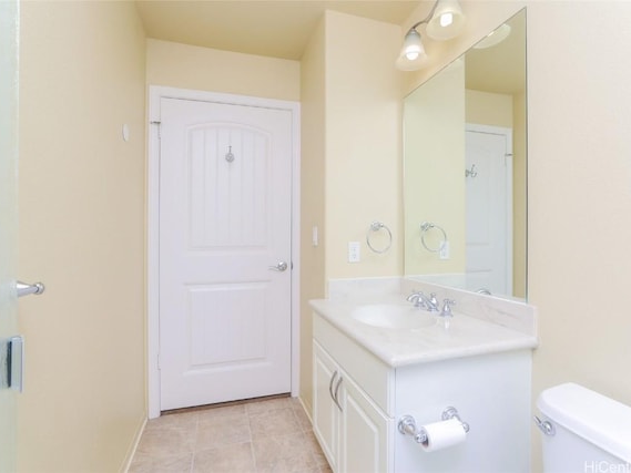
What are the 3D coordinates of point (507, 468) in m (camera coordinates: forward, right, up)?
(1.05, 0.64, -0.77)

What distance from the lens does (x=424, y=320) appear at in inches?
56.0

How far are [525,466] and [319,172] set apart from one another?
5.08 feet

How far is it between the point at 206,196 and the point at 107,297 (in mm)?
961

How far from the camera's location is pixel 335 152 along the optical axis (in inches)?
68.3

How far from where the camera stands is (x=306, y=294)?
2118mm

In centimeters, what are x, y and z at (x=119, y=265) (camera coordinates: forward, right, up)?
(155, -94, -14)

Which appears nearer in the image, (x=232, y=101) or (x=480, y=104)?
(x=480, y=104)

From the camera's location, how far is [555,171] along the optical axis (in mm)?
1037

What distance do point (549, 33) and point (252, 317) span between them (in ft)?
6.94

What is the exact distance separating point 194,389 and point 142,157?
155 centimetres

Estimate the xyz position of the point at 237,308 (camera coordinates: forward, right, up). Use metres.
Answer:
(2.22, -0.54, -0.50)

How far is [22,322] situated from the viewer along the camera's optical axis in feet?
2.61

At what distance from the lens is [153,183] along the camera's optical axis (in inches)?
81.0

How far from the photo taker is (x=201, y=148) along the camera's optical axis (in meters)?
2.15

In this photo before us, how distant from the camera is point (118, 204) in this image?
153 cm

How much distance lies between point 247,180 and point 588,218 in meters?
1.85

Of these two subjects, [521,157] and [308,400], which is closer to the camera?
[521,157]

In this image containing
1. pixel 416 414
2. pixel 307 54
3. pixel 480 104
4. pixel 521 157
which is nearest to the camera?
pixel 416 414

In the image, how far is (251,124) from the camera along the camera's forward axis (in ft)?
7.30

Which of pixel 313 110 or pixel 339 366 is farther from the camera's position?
pixel 313 110

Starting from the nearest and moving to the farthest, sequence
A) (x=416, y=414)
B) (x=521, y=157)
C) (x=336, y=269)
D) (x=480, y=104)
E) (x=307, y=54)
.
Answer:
(x=416, y=414)
(x=521, y=157)
(x=480, y=104)
(x=336, y=269)
(x=307, y=54)

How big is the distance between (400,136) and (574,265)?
113cm
